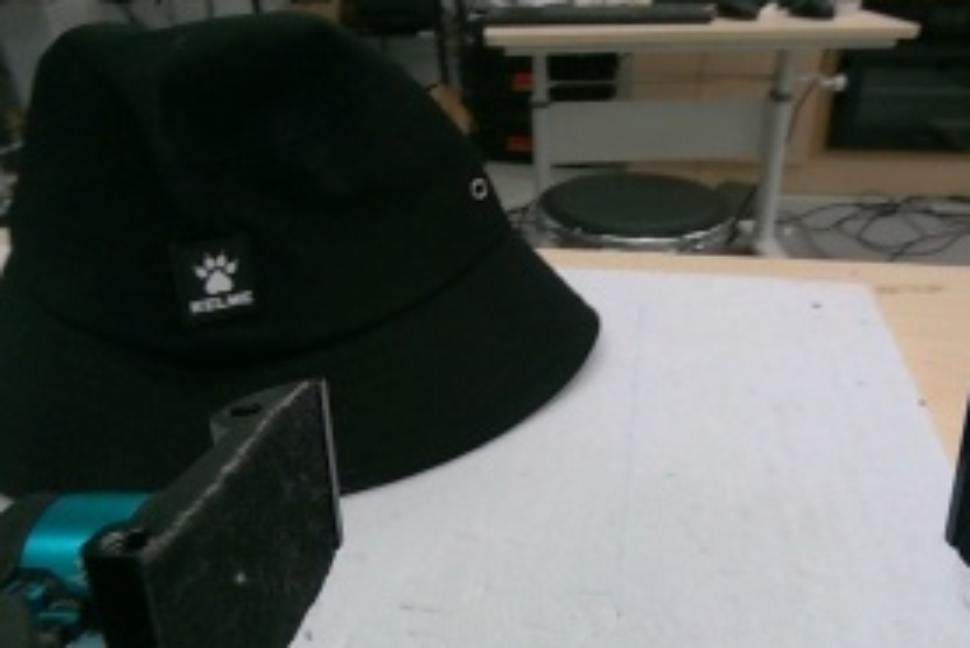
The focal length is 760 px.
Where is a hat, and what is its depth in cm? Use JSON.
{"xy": [243, 232], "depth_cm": 29.7}
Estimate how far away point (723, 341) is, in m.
0.373
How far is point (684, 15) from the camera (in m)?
1.459
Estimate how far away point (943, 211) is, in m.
2.518
